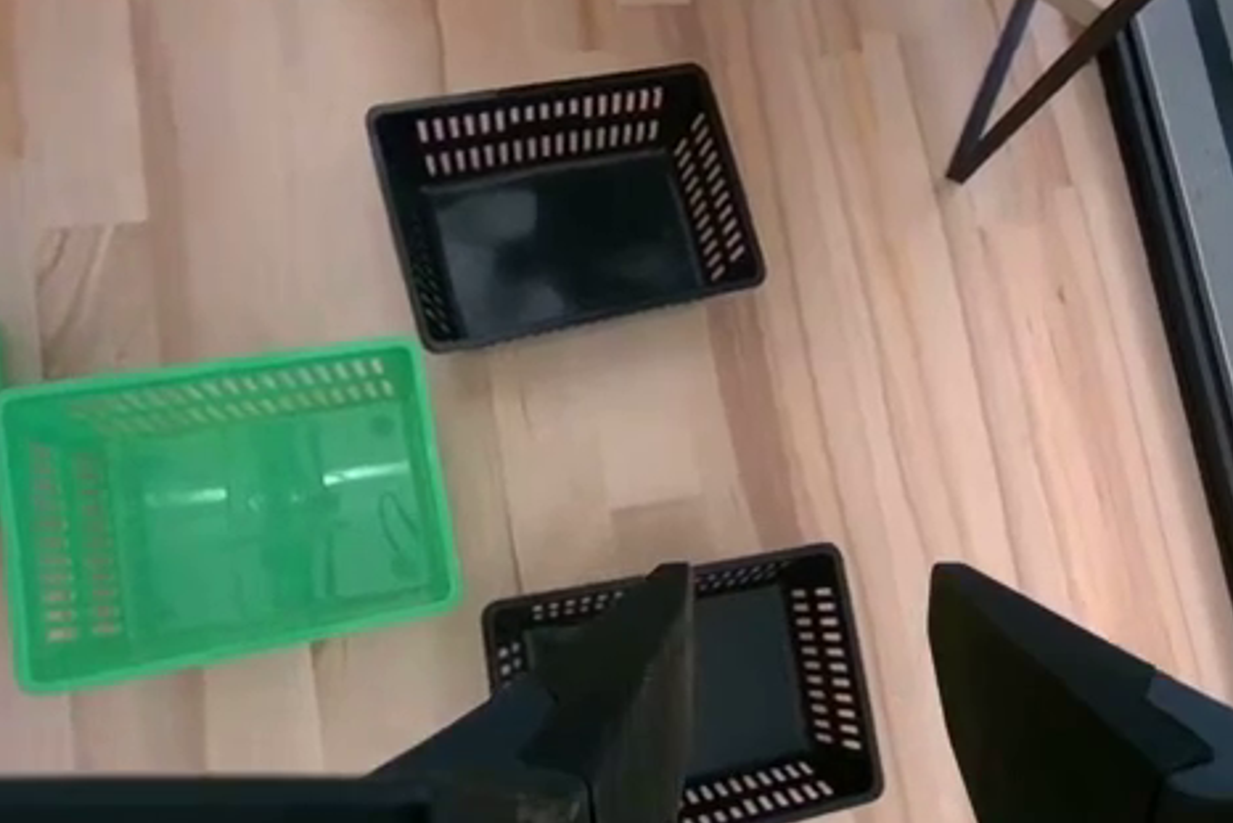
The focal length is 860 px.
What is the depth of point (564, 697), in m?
0.069
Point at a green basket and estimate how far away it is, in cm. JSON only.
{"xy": [228, 530], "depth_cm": 37.1}
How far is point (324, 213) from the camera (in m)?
0.404
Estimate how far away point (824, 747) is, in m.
0.404
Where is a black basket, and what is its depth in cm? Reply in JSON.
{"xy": [564, 186], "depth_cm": 43.6}
